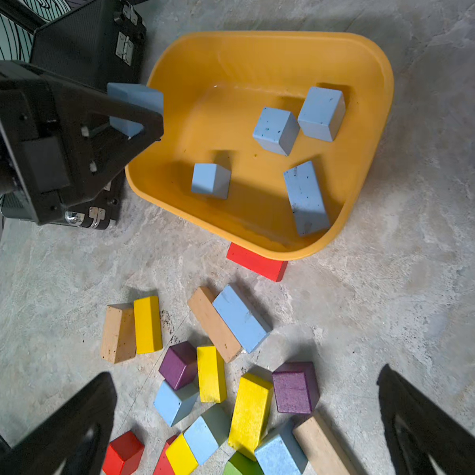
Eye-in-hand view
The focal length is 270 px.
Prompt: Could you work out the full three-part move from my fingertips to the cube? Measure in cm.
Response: Right 3.2 centimeters, up 5.9 centimeters, forward 19.8 centimeters.

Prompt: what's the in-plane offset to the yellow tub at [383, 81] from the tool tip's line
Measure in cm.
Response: Right 9.7 centimeters, up 9.4 centimeters.

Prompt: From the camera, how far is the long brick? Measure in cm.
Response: 24.1 centimeters.

